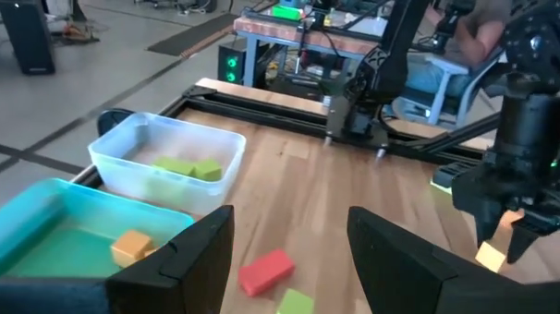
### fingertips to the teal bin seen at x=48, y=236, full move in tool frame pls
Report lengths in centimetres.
Left by 26.7 centimetres / down by 13.6 centimetres / forward by 19.8 centimetres.

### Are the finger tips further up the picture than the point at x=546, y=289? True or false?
True.

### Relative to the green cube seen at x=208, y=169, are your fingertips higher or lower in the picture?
Lower.

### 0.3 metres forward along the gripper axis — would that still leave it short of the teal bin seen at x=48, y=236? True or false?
False.

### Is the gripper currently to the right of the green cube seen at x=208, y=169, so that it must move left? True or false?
True.

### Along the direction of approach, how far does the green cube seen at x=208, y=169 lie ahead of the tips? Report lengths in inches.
Approximately 12.6 inches.

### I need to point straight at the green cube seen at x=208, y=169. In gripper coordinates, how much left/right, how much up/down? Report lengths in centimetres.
Left by 10.1 centimetres / down by 9.7 centimetres.

